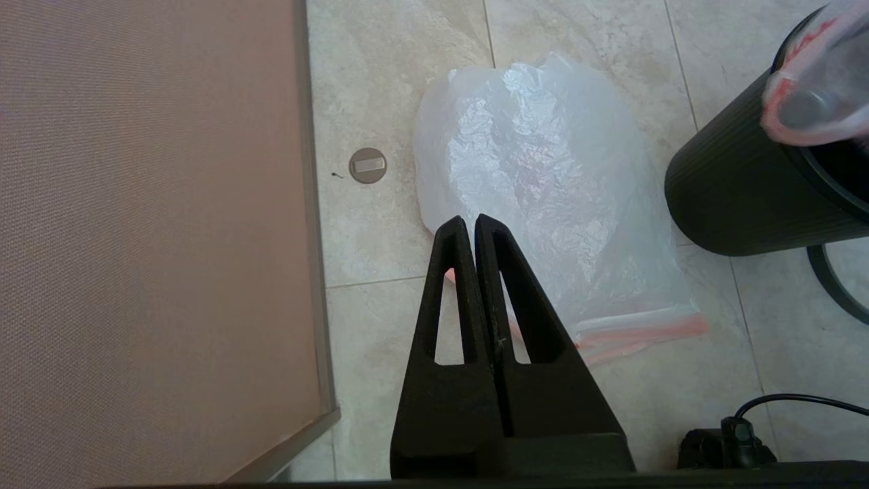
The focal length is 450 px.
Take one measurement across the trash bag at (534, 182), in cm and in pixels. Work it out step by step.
Real size ≈ 41.6 cm
Endpoints: (497, 69), (594, 362)
Apparent size = √((594 - 497)² + (362 - 69)²) = 309 px
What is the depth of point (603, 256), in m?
0.553
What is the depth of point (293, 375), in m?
0.499
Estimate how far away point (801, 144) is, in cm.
38.4
